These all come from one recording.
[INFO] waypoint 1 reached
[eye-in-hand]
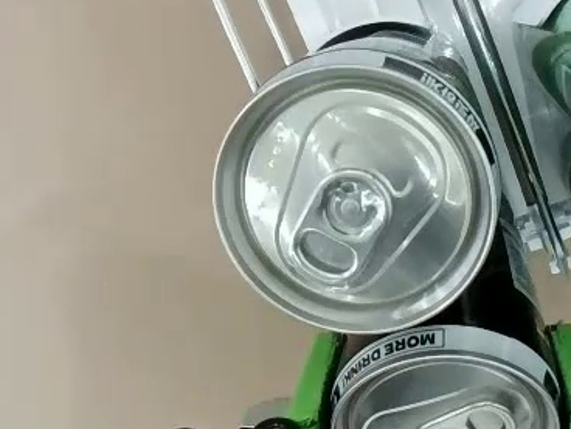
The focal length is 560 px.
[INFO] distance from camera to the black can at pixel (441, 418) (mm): 110
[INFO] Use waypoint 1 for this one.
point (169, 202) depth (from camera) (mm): 287
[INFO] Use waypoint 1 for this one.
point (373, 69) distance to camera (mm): 94
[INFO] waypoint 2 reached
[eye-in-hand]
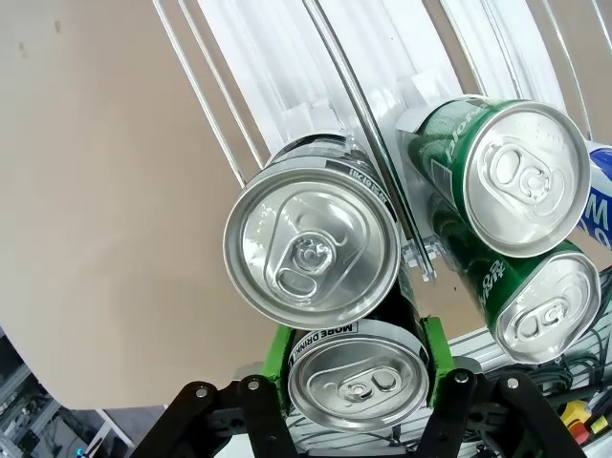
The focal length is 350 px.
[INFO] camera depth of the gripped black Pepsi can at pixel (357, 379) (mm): 111
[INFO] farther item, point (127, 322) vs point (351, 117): point (127, 322)
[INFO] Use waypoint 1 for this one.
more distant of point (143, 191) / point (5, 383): point (5, 383)
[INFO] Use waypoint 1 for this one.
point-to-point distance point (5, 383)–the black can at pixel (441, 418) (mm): 389
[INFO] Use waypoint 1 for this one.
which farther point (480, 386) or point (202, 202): point (202, 202)
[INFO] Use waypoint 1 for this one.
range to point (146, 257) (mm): 304
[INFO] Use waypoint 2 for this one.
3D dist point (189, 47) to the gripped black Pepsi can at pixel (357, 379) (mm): 237
